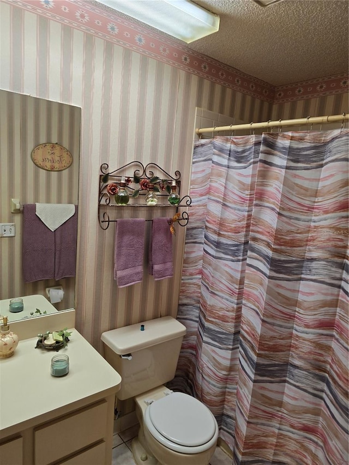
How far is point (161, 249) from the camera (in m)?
1.911
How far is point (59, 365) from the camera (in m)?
1.292
